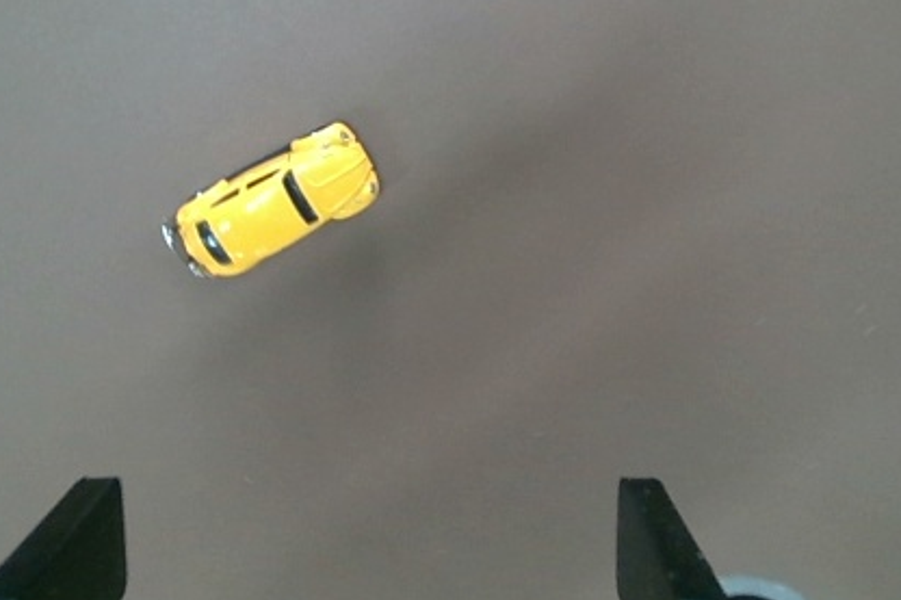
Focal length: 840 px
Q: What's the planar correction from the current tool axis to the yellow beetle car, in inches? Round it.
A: Left 2 in, then up 1 in.
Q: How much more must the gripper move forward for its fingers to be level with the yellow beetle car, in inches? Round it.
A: 11 in.
